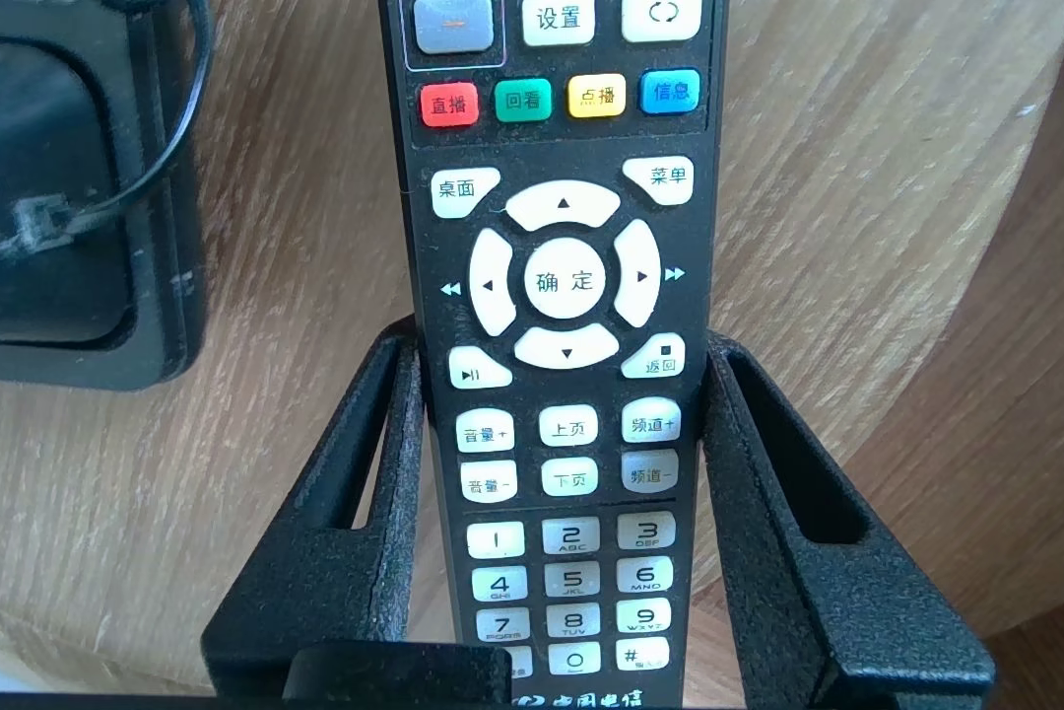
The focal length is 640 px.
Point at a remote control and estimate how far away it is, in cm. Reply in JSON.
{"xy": [555, 92], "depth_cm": 9.0}
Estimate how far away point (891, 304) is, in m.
0.121
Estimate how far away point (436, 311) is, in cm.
10.0
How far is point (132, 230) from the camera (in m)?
0.101
